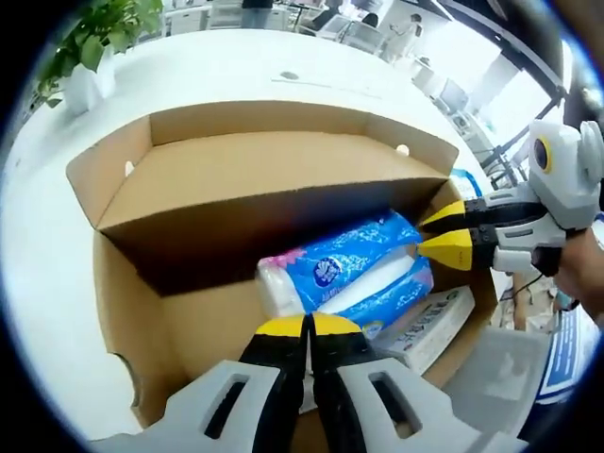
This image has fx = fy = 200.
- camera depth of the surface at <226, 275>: 15.1 centimeters
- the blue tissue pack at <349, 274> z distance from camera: 13.3 centimeters
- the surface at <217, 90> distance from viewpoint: 25.4 centimeters
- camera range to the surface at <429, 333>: 11.9 centimeters
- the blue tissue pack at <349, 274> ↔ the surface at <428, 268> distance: 8.1 centimeters
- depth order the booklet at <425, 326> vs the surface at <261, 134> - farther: The surface at <261, 134>
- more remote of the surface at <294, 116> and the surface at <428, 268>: The surface at <294, 116>
